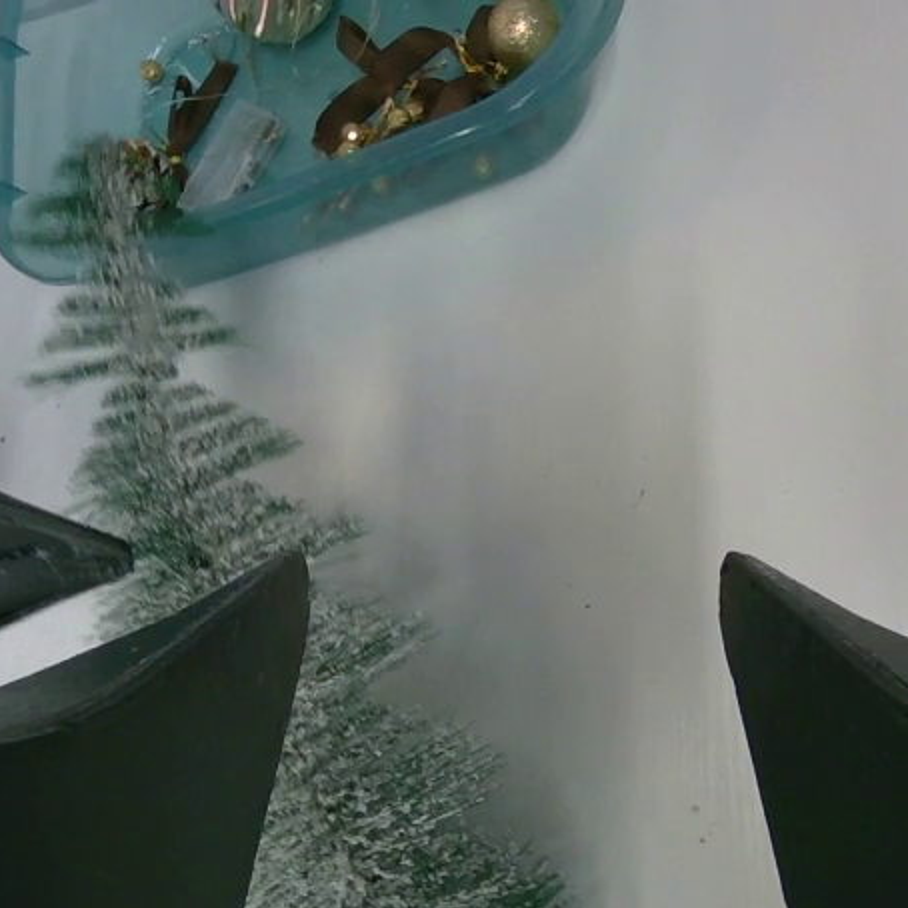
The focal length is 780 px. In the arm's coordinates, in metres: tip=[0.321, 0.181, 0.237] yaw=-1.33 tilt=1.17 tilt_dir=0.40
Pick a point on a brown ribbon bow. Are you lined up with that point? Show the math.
Brown ribbon bow: pixel (385, 69)
Spot straight below the gripper: (678, 632)
Gap right in the image ≈ -0.138 m
Gap up in the image ≈ 0.311 m
Image right, in the arm's axes = (cos(yaw), sin(yaw)) = (cos(-1.33), sin(-1.33)) = (0.238, -0.971)
Image up, in the arm's axes = (-sin(yaw), cos(yaw)) = (0.971, 0.238)
Move = gap right × image right + gap up × image up = -0.138 × (0.238, -0.971) + 0.311 × (0.971, 0.238) = (0.269, 0.208) m
Target = tip + move = (0.321, 0.181) + (0.269, 0.208) = (0.590, 0.389) m
Length of the move = √(0.269² + 0.208²) = 0.340 m
Lined up (within 0.02 m)? 0.340 ≥ 0.02, so no
